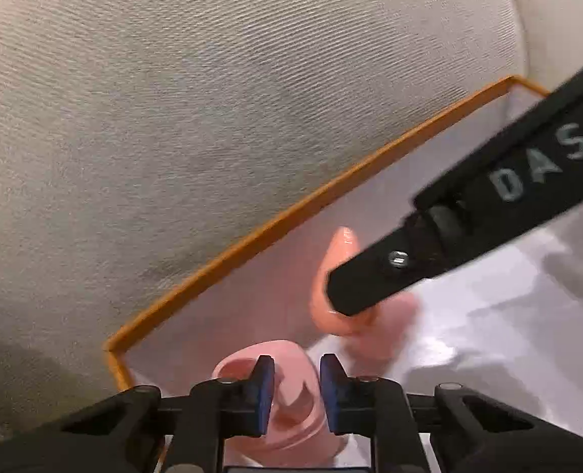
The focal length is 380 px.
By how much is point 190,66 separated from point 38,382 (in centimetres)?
19.6

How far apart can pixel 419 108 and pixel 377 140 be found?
4.4 cm

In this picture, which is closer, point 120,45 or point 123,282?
point 120,45

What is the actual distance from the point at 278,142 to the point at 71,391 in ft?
0.633

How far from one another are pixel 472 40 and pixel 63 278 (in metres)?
0.333

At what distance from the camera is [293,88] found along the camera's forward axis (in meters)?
0.207

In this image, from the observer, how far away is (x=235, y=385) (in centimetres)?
10.5

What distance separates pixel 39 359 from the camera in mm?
175

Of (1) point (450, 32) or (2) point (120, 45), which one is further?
(1) point (450, 32)

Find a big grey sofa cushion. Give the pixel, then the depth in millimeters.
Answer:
[193,103], 184 millimeters

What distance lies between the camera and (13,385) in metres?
0.167

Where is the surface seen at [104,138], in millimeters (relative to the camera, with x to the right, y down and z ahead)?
(-91, -49, 167)

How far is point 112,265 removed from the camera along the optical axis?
0.613 feet

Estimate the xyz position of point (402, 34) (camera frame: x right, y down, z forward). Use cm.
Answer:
(7.4, -14.0, 22.8)

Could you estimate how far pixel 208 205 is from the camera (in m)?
0.206

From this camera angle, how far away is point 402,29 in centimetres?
22.7

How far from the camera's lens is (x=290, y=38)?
19.6cm

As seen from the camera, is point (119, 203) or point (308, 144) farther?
point (308, 144)
